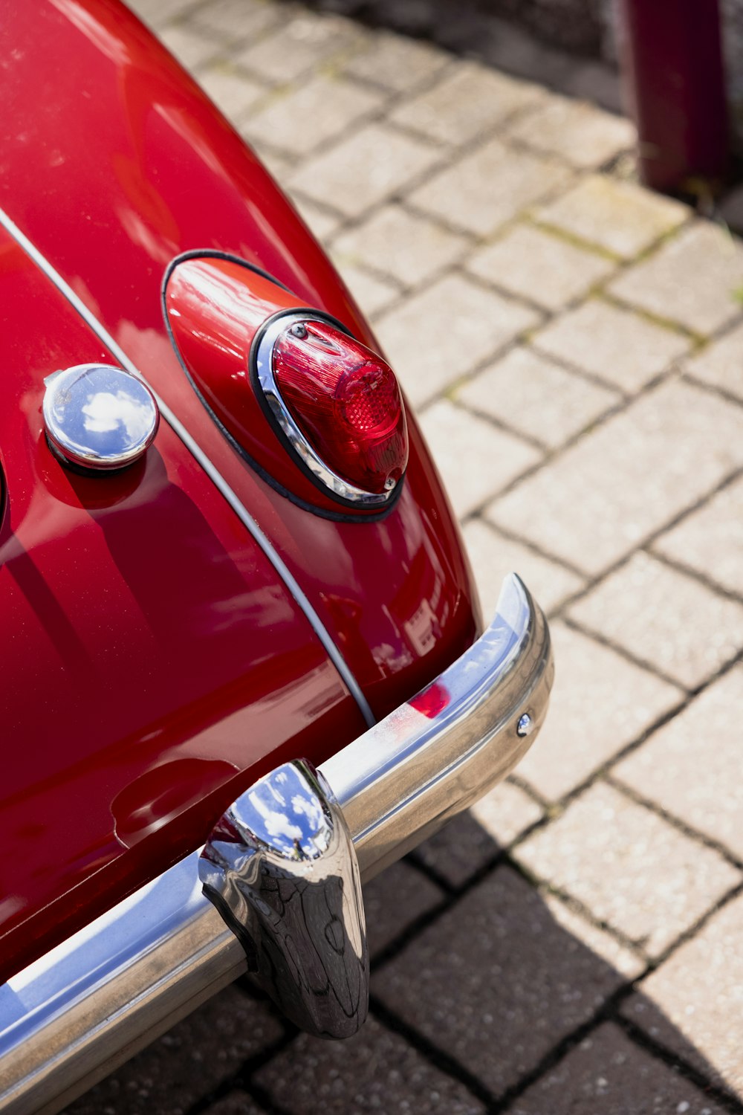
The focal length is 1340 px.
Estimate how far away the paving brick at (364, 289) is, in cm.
355.9
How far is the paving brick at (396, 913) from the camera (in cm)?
231.8
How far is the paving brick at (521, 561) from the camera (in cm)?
281.4
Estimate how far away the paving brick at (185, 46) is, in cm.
462.1
